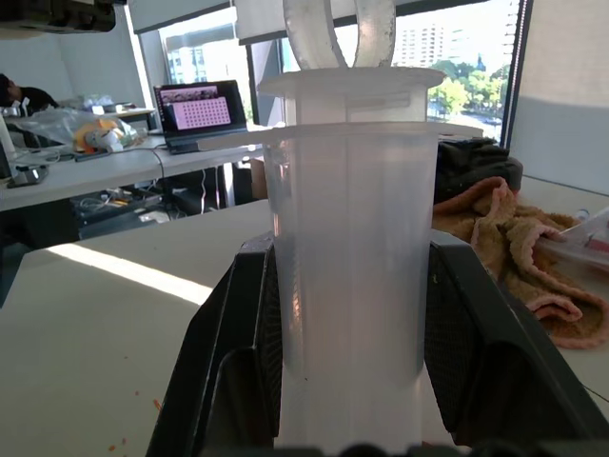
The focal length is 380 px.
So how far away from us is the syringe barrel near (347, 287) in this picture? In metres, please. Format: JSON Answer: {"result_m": 0.075}
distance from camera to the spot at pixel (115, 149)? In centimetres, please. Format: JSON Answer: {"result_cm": 126.5}
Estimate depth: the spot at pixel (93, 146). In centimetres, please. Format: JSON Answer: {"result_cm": 126.1}
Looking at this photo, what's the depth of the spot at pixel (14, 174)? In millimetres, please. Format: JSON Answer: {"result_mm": 1002}
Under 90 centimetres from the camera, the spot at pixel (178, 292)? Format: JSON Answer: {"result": true}
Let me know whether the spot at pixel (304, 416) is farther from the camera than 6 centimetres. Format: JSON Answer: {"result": true}
